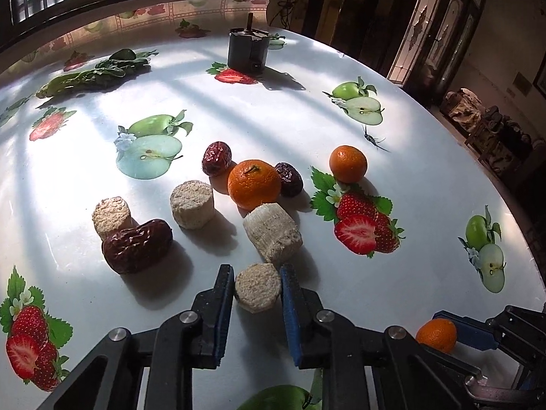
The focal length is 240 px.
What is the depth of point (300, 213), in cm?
16.8
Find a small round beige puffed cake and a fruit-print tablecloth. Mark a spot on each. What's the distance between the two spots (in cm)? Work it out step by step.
Small round beige puffed cake: pixel (257, 286), depth ≈ 10.8 cm
Fruit-print tablecloth: pixel (65, 187), depth ≈ 15.1 cm
Difference across the image ≈ 17.0 cm
Depth difference = 15.1 - 10.8 = 4.3 cm
Straight-line distance = √(difference across the image² + depth difference²) = √(17.0² + 4.3²) = 17.5 cm
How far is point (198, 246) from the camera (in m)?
0.144
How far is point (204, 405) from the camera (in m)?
0.090
